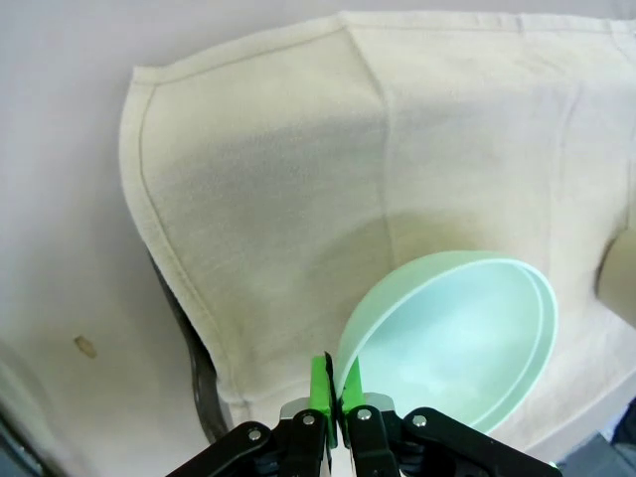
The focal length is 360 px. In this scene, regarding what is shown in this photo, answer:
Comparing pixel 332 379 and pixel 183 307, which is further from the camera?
pixel 183 307

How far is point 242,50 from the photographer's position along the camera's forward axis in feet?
0.443

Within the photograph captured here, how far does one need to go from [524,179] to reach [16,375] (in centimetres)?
31.0

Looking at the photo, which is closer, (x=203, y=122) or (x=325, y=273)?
(x=203, y=122)

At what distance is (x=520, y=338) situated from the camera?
154mm

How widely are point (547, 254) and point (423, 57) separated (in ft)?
0.465

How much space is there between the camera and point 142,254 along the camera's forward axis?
0.495 feet

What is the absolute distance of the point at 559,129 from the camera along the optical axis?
170 mm

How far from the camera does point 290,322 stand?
171 mm

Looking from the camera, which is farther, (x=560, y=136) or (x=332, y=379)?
(x=560, y=136)

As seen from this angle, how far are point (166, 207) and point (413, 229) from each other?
0.114 metres

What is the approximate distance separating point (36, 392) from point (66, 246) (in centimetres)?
9.9

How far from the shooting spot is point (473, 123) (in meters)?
0.159

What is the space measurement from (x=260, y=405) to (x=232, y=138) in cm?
13.8

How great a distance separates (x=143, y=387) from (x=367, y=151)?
0.167 m

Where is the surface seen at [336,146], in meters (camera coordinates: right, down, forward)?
(0.010, -0.042, 0.147)

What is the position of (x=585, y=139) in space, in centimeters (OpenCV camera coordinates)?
(17.5, -6.8, 17.6)

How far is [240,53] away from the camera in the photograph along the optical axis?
135mm

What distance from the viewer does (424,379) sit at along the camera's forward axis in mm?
163

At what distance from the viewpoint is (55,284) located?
142 mm

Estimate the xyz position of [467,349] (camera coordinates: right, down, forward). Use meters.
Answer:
(0.076, 0.050, 0.160)
